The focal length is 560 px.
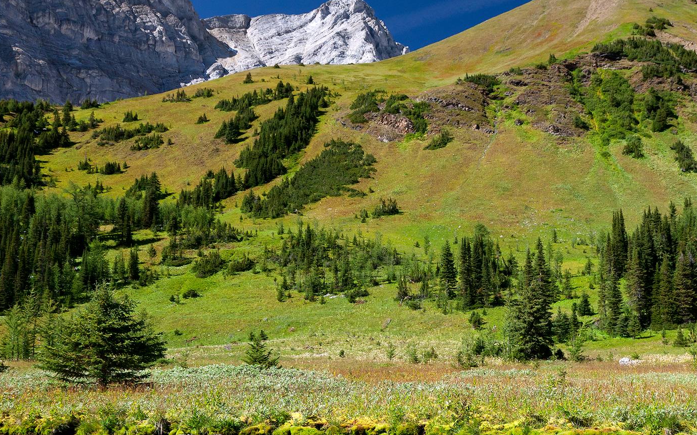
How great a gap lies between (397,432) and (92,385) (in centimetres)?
2229

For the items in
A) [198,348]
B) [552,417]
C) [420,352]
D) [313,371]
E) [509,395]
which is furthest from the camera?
[198,348]

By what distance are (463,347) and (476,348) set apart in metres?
2.92

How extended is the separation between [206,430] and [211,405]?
2740mm

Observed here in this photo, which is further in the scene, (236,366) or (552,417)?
(236,366)

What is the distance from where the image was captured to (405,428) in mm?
23370

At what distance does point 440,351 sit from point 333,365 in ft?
47.4

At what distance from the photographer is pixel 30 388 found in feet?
119

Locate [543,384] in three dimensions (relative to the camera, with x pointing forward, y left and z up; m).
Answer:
(32.74, -12.32, -10.61)

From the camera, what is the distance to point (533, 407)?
2518 cm

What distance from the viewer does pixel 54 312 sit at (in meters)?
82.4

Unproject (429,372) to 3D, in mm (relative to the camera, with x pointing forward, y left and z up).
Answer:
(41850, -6377, -12185)

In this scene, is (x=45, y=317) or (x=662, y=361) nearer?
(x=662, y=361)

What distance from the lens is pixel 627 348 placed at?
62798mm

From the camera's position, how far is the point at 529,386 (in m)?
32.4

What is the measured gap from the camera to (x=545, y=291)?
7038 cm

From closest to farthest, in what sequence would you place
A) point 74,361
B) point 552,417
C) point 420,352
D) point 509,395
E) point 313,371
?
point 552,417
point 509,395
point 74,361
point 313,371
point 420,352

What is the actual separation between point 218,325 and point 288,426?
59893 millimetres

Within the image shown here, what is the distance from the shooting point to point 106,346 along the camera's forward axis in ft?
118

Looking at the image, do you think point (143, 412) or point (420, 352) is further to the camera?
point (420, 352)

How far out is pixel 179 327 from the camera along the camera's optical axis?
8205 cm

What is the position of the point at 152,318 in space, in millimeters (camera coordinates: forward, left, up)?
(84160, 26513, -14847)

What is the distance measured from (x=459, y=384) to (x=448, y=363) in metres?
16.8
